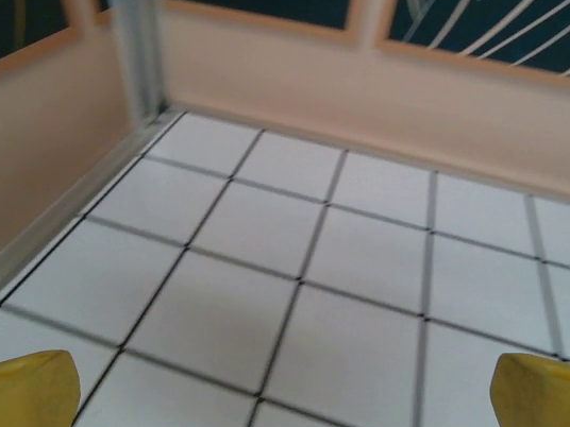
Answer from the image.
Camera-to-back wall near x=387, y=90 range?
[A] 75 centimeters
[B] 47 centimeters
[B] 47 centimeters
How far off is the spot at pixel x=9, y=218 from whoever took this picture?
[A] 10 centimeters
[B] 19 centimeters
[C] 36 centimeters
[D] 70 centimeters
[C] 36 centimeters
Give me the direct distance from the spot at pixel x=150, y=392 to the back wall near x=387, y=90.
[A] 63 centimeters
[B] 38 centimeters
[B] 38 centimeters
